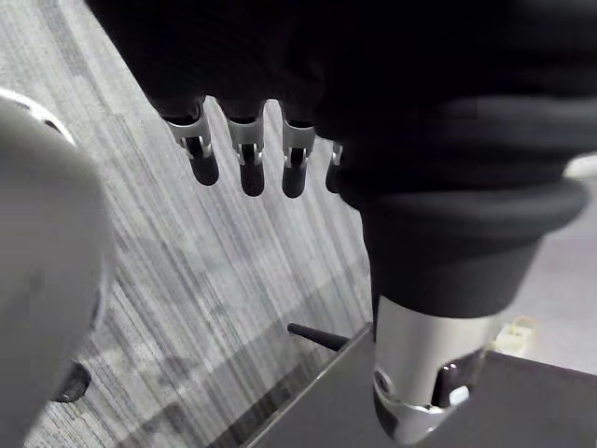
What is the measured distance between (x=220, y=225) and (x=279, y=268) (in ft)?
0.64

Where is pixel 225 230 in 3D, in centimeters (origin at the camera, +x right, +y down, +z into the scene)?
(-19.3, -0.7, 67.7)

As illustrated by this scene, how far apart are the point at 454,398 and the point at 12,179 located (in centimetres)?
20.5

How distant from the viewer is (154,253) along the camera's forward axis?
58.8 centimetres

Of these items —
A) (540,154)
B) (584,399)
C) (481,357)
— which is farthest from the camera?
(584,399)

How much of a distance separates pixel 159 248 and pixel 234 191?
0.701 ft

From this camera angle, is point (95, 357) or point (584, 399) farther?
point (95, 357)

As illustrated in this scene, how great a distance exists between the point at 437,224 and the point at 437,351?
34 millimetres

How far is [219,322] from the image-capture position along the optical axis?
664 mm

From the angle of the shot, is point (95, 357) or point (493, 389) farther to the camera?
point (95, 357)

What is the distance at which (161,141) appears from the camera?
0.60 m

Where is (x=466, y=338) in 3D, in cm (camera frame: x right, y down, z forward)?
(3.6, 2.4, 6.3)

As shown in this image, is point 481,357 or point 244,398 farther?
point 244,398

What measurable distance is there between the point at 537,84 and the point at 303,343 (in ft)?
2.74

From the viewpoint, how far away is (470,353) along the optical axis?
0.221ft

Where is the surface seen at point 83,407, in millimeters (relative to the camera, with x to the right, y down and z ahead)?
(-405, 318, 512)

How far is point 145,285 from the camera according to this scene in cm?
57.6

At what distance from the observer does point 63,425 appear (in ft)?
1.62

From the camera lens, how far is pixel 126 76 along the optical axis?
0.56 meters

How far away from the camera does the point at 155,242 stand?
1.934ft

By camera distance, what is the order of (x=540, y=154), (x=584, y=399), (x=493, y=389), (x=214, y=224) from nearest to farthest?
1. (x=540, y=154)
2. (x=584, y=399)
3. (x=493, y=389)
4. (x=214, y=224)

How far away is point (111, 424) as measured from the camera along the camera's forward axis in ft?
1.75

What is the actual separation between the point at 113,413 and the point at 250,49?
710 millimetres
